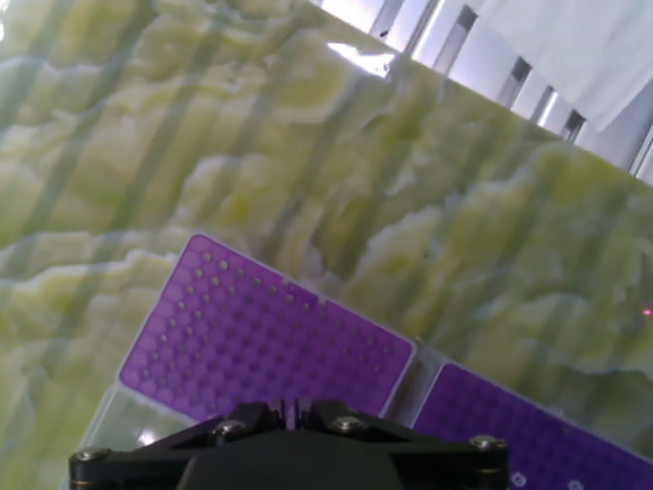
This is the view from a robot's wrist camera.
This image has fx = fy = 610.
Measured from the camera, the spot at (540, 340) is 34.8 cm away.
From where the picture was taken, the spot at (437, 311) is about 34.3 cm away.
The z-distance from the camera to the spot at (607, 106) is 34.9 cm.
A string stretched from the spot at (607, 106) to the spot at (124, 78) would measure 26.6 cm.
